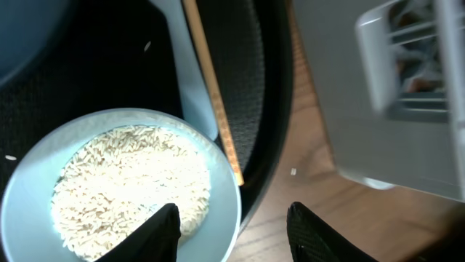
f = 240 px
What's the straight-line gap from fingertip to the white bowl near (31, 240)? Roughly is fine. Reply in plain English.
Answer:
The separation between the fingertips and the white bowl near (31, 240) measures 11 cm.
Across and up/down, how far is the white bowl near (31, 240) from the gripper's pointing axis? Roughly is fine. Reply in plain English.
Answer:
To line the gripper up with the white bowl near (31, 240) in its own frame, it should move 11 cm to the left and 4 cm down.
